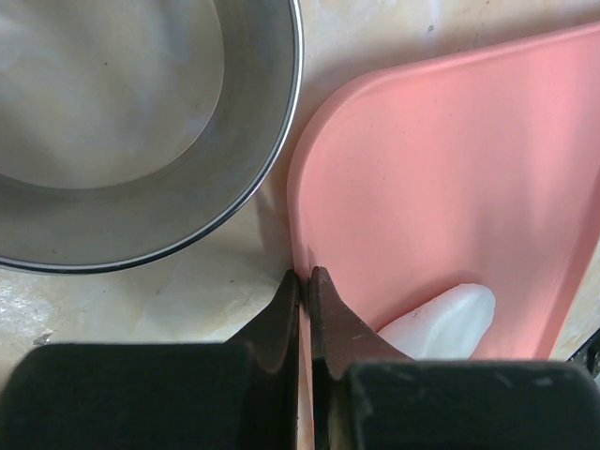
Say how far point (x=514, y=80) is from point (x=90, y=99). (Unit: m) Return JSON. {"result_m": 0.161}
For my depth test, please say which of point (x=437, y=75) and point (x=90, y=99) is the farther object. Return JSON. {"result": "point (x=437, y=75)"}
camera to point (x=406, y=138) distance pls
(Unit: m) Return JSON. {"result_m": 0.150}
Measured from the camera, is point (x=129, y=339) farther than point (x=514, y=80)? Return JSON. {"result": false}
